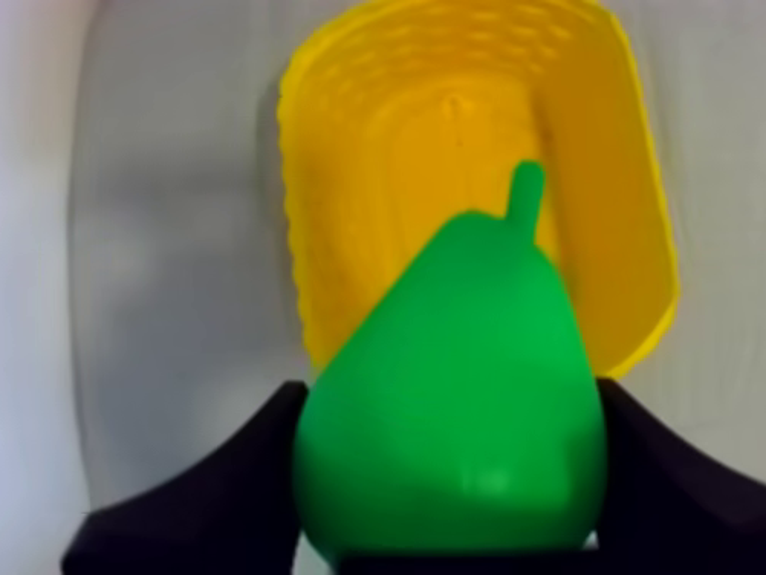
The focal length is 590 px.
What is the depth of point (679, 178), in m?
0.397
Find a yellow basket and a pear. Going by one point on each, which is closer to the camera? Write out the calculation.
Yellow basket: pixel (441, 89), depth: about 39.2 cm
Pear: pixel (401, 494), depth: about 9.5 cm
Comparison: 9.5 < 39.2
Closer: pear
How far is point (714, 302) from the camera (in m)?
0.394
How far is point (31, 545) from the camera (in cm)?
34.5
